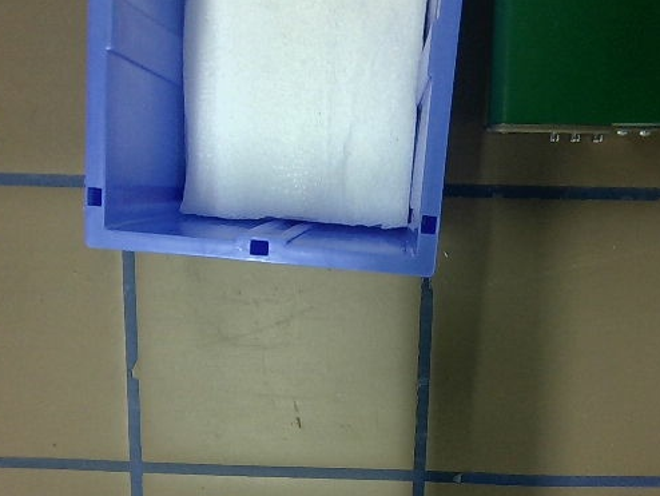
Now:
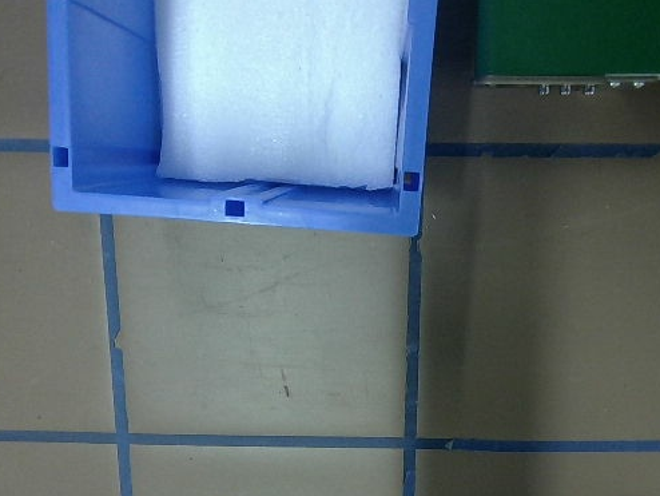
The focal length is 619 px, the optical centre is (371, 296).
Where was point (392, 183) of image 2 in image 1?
[406, 223]
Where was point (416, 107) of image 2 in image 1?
[434, 155]
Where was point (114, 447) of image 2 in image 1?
[127, 475]
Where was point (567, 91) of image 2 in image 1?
[576, 139]
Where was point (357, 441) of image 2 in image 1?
[367, 473]
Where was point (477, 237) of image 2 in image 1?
[487, 275]
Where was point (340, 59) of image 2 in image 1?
[358, 105]
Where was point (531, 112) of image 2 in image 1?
[540, 157]
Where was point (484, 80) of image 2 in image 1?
[496, 128]
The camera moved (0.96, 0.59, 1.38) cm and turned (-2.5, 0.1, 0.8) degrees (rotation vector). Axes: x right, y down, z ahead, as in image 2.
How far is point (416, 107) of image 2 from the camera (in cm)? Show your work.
Match in image 1: (434, 155)
Lens distortion: small
With the camera's turn undone = (434, 155) rotated by (2.5, -0.1, -0.8) degrees = (431, 125)
Disparity in y = 125 − 107 = 18 px
Pixels from centre = 125 − 296 = -171 px
Depth = (focal length × move down − pixels from centre × move ahead) / disparity = (619 × 0.59 − (-171) × 1.38) / 18 = (365.21 − (-235.98)) / 18 = 601.19 / 18 = 33.4 cm
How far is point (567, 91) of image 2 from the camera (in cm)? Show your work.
Match in image 1: (576, 139)
Lens distortion: small
With the camera's turn undone = (576, 139) rotated by (2.5, -0.1, -0.8) degrees = (575, 107)
Disparity in y = 107 − 91 = 16 px
Pixels from centre = 107 − 296 = -189 px
Depth = (focal length × move down − pixels from centre × move ahead) / disparity = (619 × 0.59 − (-189) × 1.38) / 16 = (365.21 − (-260.82)) / 16 = 626.03 / 16 = 39.1 cm
